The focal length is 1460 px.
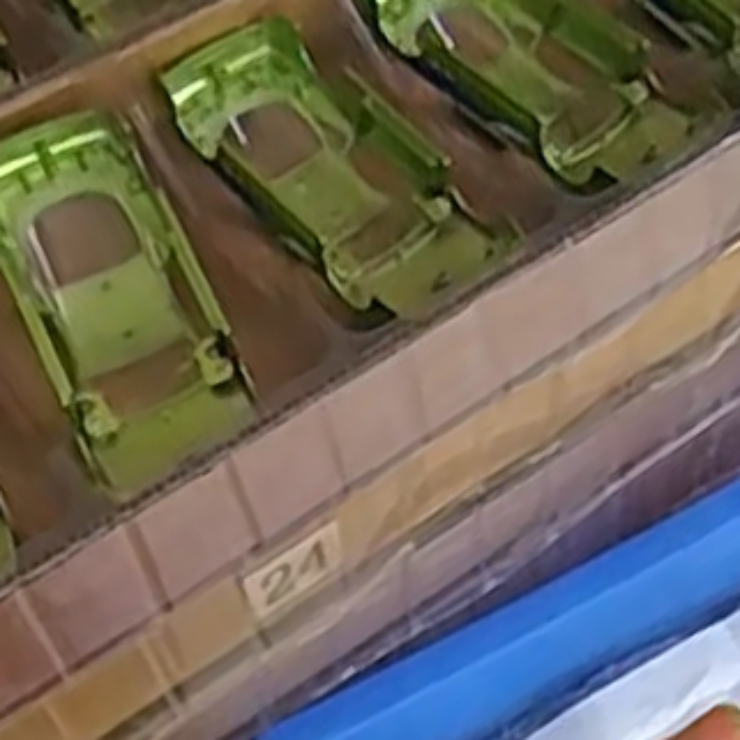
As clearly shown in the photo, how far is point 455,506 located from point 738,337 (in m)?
0.123

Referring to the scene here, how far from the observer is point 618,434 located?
0.517m

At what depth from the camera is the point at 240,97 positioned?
500 mm

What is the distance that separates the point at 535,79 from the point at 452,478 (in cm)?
14.6

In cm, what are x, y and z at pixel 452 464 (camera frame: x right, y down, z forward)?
(2.7, 3.1, 48.0)

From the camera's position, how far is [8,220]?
0.461 metres

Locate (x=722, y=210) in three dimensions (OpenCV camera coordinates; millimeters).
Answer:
(112, -50, 458)

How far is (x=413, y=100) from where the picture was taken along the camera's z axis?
51.2 cm

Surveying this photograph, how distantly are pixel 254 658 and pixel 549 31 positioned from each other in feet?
0.780

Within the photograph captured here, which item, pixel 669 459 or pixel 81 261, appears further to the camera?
pixel 669 459

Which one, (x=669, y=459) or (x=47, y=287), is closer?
(x=47, y=287)

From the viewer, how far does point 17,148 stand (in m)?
0.461

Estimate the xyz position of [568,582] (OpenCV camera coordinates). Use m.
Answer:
(0.071, 0.075, 0.517)

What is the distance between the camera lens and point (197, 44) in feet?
1.602

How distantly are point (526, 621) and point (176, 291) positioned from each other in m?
0.168

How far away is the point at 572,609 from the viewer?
51.1cm

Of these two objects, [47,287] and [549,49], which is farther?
[549,49]

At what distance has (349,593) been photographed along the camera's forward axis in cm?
46.4

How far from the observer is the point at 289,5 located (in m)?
0.500

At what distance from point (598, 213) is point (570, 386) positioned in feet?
0.254

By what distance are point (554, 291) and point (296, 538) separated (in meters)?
0.105
